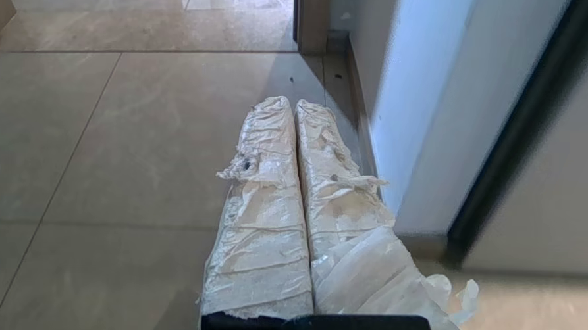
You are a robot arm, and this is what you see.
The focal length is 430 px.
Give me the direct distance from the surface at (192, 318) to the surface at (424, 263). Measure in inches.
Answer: 17
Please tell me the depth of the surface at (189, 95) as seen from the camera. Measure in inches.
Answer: 44
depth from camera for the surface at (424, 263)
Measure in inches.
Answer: 33
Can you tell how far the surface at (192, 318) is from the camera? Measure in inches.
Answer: 29
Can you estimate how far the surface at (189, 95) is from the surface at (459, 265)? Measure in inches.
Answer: 30
